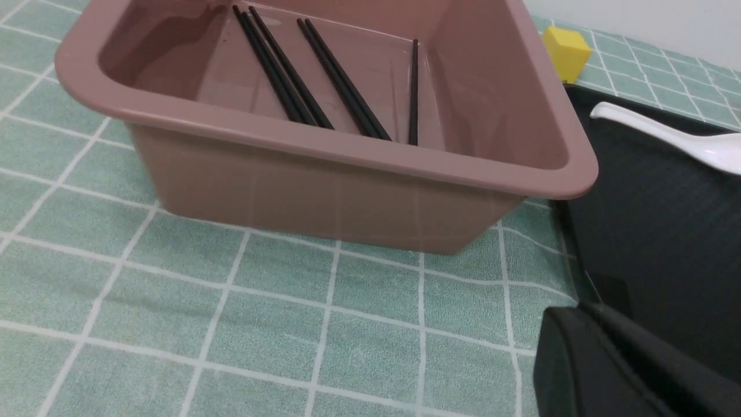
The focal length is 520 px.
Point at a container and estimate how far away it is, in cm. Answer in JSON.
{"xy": [347, 151], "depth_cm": 20.0}
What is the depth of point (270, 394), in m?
0.22
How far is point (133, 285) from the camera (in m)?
0.23
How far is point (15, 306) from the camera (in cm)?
21.3
